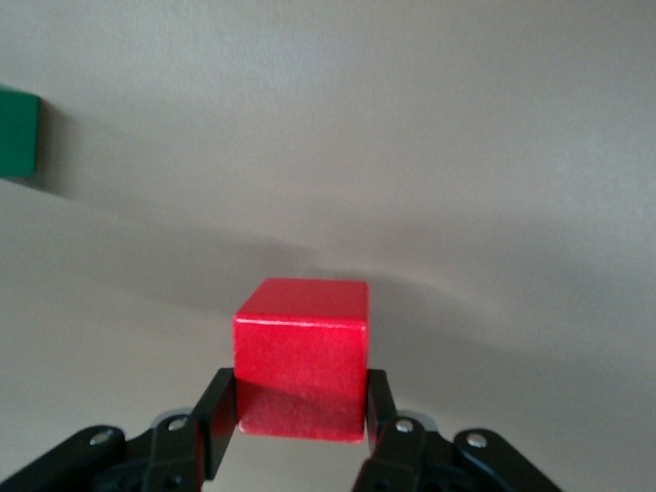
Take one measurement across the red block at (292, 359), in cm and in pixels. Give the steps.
Real size ~ 5.0 cm
Opposite edges: (233, 357), (367, 362)
Size in pixels = sqrt((367 - 233)**2 + (362 - 357)**2) = 134 px
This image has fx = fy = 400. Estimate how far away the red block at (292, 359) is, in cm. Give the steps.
Depth = focal length * real size / size in pixels = 400 * 5.0 / 134 = 14.9 cm
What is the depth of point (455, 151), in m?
0.223
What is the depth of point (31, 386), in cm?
29.3
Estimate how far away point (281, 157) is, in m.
0.234
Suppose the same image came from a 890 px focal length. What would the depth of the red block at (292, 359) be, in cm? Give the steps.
Depth = focal length * real size / size in pixels = 890 * 5.0 / 134 = 33.2 cm
